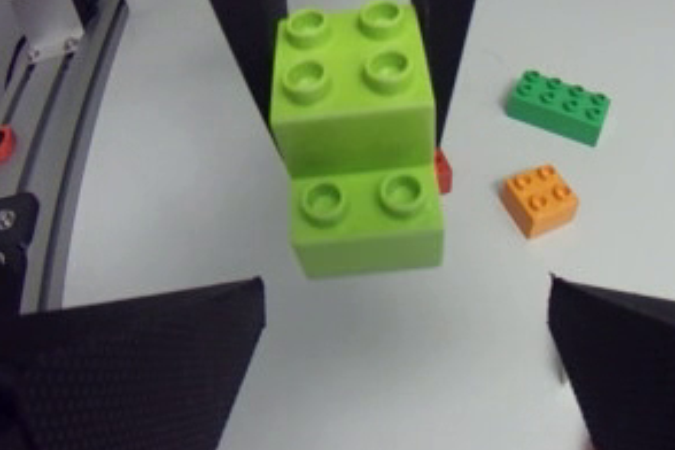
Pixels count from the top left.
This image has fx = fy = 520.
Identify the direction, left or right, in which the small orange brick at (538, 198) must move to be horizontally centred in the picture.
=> Left.
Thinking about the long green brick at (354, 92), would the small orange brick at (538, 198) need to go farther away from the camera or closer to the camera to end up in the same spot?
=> Closer.
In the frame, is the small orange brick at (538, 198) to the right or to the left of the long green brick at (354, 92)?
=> Right.
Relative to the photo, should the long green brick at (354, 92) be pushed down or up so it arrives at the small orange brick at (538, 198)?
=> Down.
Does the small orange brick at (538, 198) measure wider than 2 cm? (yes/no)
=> Yes.
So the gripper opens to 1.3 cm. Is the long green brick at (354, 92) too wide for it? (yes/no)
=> Yes.
